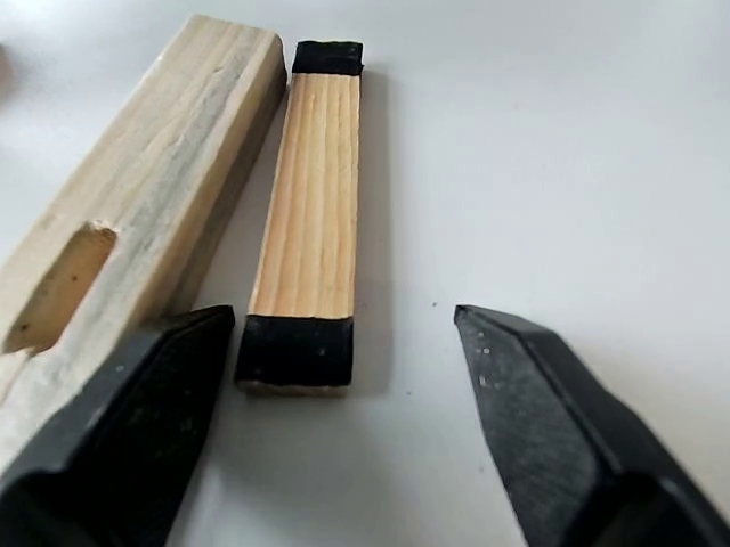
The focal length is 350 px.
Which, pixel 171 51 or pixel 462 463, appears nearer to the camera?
pixel 462 463

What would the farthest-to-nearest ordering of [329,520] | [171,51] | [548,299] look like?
1. [171,51]
2. [548,299]
3. [329,520]

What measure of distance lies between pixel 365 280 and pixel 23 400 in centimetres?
8.2

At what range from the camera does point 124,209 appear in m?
0.090

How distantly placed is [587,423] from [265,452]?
6.6cm

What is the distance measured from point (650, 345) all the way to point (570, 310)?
21 mm

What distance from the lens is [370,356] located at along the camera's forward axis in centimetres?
9.3

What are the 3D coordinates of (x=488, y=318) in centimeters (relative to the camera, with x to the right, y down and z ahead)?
(3.1, 0.6, 8.1)

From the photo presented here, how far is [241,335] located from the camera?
95 millimetres

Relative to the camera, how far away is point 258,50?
12.1cm

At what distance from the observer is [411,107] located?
5.26 inches

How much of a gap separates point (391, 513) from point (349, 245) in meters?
0.065

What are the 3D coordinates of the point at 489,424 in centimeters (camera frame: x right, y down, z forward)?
(3.1, 3.0, 7.9)

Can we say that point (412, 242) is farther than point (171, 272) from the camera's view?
Yes

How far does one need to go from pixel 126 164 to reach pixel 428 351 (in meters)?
0.099

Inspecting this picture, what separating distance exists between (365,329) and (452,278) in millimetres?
30

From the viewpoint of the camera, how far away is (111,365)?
6.4 centimetres

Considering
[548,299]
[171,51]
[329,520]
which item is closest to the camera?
[329,520]

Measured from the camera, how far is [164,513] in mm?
66

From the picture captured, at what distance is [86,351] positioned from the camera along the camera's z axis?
7.3cm

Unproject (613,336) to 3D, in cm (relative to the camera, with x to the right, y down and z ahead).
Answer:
(6.9, 1.2, 9.3)

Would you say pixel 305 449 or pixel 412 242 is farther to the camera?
pixel 412 242

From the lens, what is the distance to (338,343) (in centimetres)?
8.4
